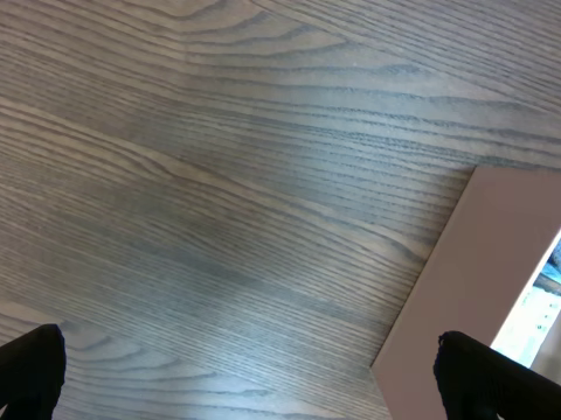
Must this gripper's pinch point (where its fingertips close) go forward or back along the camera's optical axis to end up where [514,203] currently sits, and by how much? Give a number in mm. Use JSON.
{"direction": "forward", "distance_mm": 139}

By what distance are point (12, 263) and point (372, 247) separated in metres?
0.294

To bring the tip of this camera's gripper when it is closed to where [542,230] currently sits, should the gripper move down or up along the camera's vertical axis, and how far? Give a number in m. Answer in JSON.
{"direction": "up", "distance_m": 0.023}

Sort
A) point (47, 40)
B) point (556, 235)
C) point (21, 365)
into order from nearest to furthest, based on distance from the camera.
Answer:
point (21, 365), point (556, 235), point (47, 40)

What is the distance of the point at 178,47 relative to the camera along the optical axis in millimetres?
272

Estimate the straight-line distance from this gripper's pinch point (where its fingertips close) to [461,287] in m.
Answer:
0.199

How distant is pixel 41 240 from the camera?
295 millimetres

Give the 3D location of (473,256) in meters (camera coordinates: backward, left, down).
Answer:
(-0.250, -0.123, 0.030)

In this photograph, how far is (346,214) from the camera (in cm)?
29.7

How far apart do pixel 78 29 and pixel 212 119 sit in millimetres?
118

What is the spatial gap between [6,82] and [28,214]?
0.103 metres

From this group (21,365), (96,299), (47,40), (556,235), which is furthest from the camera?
(96,299)

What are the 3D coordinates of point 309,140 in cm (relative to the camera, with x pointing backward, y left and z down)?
(-28.6, -2.1, -5.2)

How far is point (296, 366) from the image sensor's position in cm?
31.9

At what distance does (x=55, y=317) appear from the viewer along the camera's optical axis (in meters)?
0.307

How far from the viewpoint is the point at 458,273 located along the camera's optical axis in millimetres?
259

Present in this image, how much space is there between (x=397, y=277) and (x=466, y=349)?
8.97 inches

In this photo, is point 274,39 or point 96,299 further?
point 96,299

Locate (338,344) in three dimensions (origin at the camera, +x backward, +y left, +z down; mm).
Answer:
(-316, -47, 111)

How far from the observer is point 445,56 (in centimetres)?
27.9

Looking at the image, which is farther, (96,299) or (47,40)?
(96,299)

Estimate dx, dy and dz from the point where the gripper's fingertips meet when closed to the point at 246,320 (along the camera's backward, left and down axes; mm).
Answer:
(-216, 21, 57)

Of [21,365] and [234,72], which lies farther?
[234,72]

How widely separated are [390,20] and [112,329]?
32.4cm

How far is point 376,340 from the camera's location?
0.316 metres

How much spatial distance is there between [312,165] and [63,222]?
203mm

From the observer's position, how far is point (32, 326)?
1.009 feet
